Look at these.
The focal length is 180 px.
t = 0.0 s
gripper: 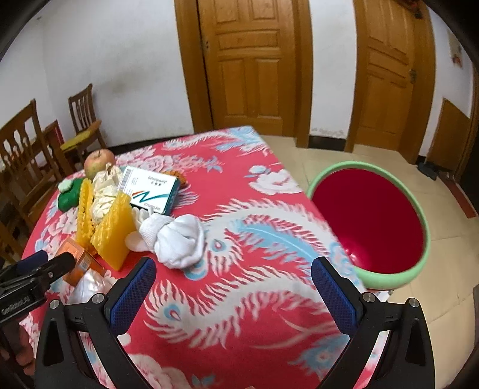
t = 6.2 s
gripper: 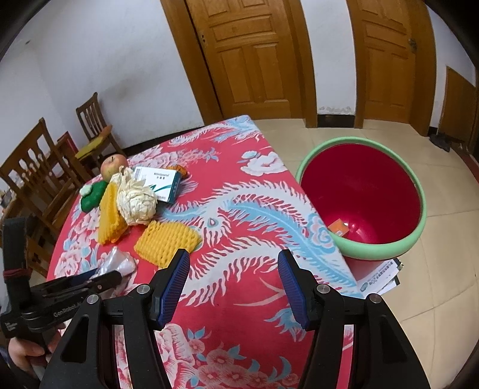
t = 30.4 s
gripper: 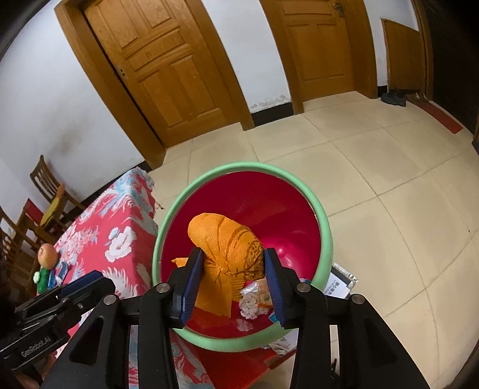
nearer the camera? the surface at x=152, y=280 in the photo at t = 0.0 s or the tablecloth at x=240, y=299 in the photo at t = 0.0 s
The surface at x=152, y=280 in the photo at t = 0.0 s.

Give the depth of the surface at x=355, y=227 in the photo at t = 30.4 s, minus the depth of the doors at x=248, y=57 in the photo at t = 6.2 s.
-547 mm.

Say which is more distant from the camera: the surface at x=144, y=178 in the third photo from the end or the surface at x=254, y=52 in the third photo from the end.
The surface at x=254, y=52 in the third photo from the end.

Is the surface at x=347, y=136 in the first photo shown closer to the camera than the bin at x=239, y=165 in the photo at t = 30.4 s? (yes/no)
No.

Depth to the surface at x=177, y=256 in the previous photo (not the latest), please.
~104 mm.

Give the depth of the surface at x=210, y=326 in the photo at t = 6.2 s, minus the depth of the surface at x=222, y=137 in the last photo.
-1334 mm.

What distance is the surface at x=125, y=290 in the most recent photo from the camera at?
~181 mm.

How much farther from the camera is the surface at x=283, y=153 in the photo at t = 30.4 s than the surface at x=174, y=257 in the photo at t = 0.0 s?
951 mm.

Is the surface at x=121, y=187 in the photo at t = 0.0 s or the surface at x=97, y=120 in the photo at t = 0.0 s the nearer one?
The surface at x=121, y=187 in the photo at t = 0.0 s.

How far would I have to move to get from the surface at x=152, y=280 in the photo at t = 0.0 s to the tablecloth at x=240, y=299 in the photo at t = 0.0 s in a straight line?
~78 mm.

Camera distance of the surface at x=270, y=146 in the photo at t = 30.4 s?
~1181 mm.

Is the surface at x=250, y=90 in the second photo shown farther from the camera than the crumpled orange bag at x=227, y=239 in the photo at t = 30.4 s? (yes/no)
Yes.

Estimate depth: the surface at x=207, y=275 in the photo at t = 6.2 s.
~182 mm.

